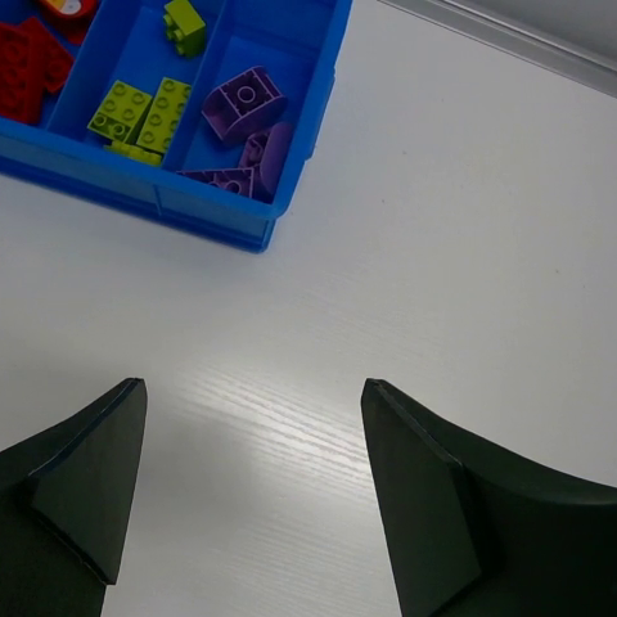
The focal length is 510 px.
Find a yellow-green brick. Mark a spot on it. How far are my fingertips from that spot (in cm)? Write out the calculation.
Where the fingertips would meet: pixel (253, 388), depth ≈ 14.9 cm
Yellow-green brick: pixel (117, 121), depth ≈ 38.8 cm
Ahead = object depth - fingertip depth = 38.8 - 14.9 = 23.9 cm
Right of the fingertips ≈ -10.9 cm
Down from the fingertips ≈ -17.1 cm
Total distance = √(ahead² + right² + down²) = √(23.9² + (-10.9)² + (-17.1)²) = 31.3 cm
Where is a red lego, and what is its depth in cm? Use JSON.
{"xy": [17, 54], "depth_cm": 36.9}
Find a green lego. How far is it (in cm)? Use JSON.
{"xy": [185, 28], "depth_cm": 39.7}
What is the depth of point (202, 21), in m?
0.42
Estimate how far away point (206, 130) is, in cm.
41.2
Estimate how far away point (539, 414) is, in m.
0.40
